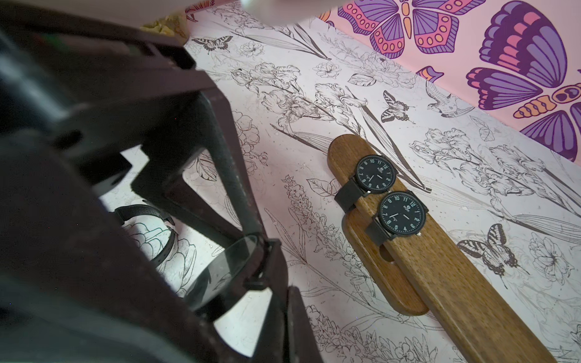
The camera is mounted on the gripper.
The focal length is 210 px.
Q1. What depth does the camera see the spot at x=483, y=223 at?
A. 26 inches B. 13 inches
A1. B

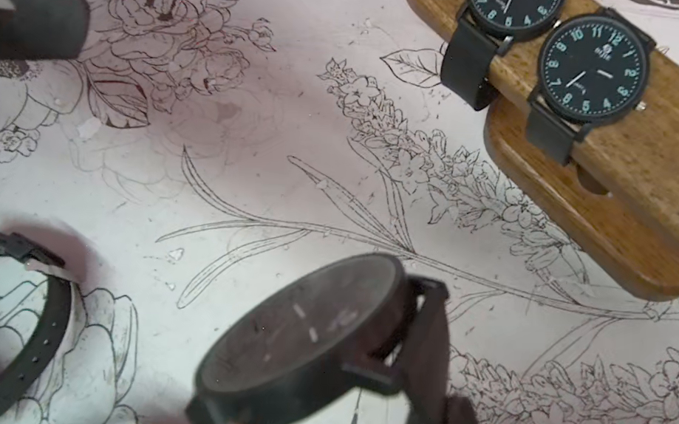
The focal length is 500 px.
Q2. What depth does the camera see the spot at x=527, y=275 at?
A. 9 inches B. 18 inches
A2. A

